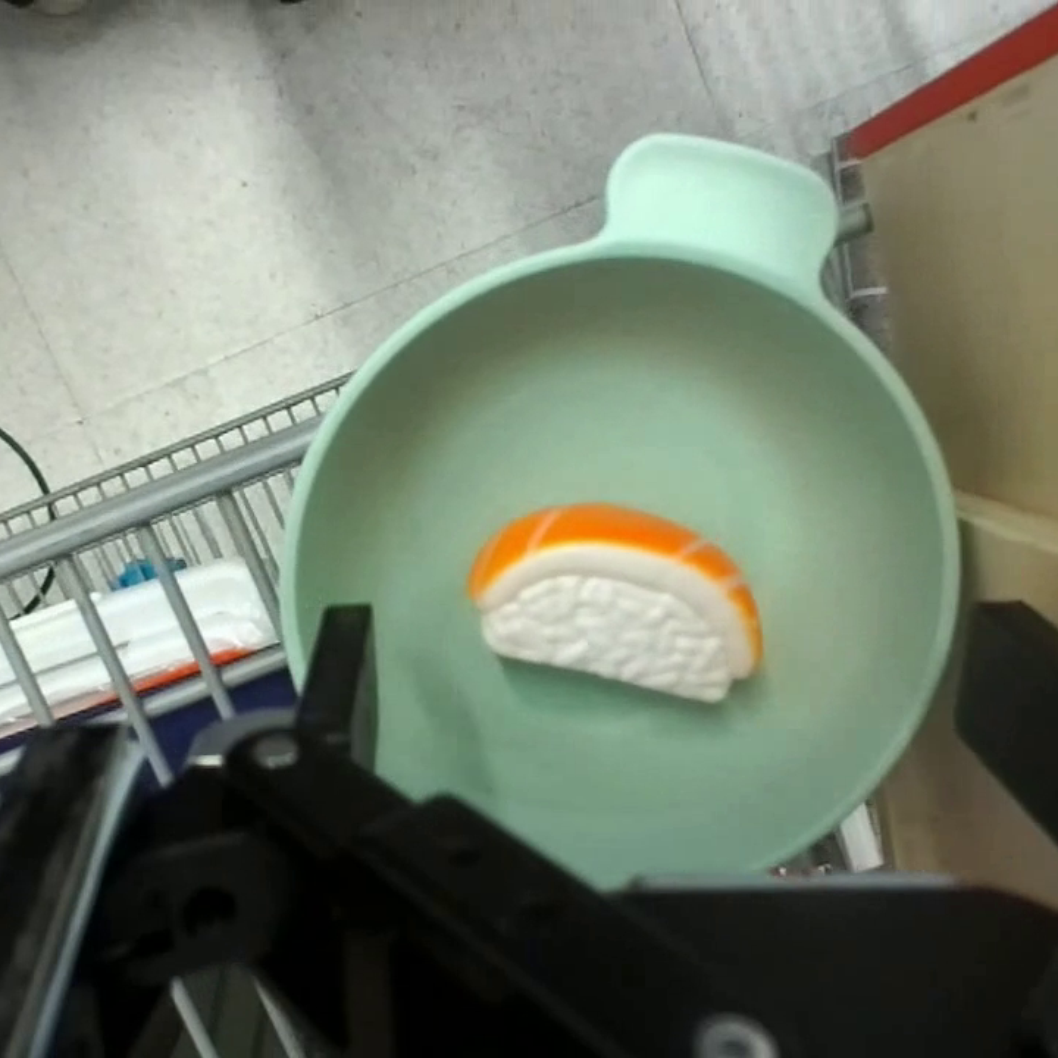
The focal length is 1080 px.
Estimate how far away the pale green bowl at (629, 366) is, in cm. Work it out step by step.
Actual size ~ 11.4 cm
Opposite edges: (450, 291), (857, 806)
Size in the image = sqrt((857 - 450)**2 + (806 - 291)**2) = 656 px
Distance from the camera = focal length * actual size / size in the image = 1080 * 11.4 / 656 = 18.8 cm
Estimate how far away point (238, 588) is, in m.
0.653
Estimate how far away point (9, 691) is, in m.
0.660
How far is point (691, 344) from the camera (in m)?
0.192
